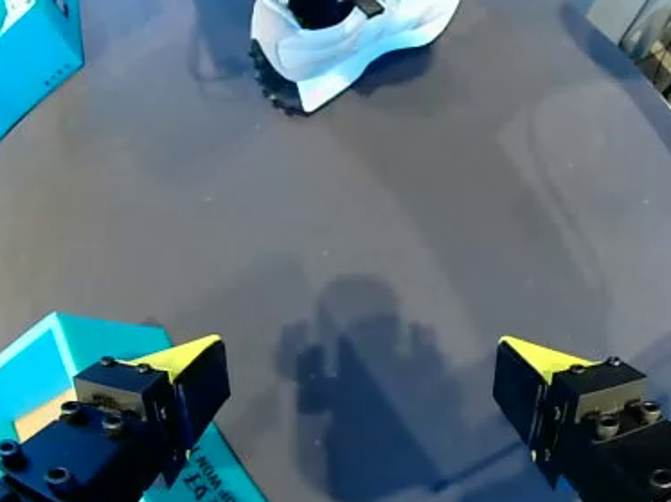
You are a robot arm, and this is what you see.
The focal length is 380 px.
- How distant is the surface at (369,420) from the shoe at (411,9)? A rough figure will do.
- Estimated: 39 centimetres.
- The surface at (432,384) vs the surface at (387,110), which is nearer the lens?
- That would be the surface at (432,384).
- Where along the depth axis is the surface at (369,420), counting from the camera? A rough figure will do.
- Close to 30 centimetres.
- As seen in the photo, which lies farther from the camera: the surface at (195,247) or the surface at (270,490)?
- The surface at (195,247), by depth.
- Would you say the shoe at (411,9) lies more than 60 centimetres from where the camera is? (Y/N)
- N
